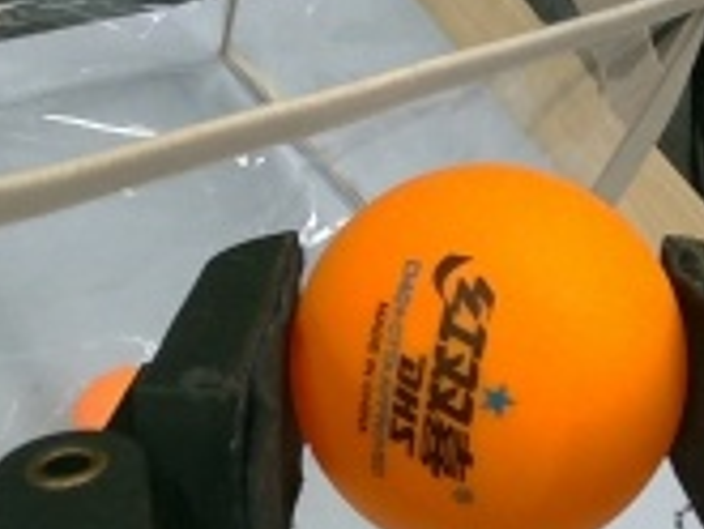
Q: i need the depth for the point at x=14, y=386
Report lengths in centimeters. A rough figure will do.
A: 35
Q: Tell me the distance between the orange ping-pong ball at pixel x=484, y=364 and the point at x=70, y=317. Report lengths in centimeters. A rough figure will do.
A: 32
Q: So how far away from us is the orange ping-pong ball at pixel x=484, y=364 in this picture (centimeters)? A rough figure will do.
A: 7
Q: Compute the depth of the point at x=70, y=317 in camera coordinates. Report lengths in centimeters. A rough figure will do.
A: 37
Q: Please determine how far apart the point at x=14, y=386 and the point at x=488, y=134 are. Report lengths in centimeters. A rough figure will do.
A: 26
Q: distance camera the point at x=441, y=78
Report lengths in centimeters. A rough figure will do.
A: 19
